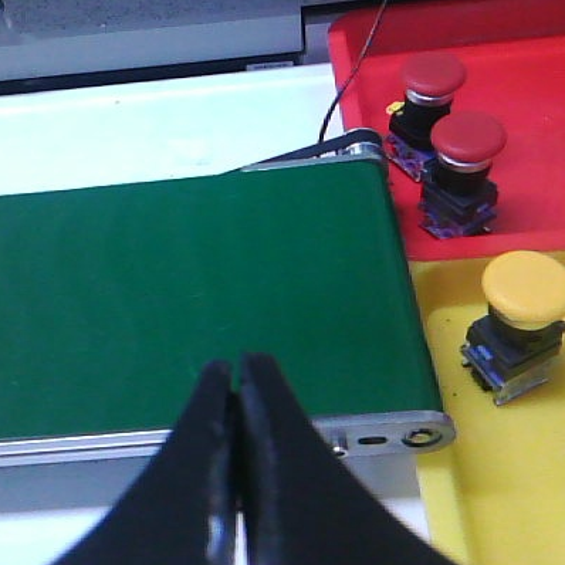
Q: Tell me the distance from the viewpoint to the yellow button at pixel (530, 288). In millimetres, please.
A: I'd estimate 296 mm.
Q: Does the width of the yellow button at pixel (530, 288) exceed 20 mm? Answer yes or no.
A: yes
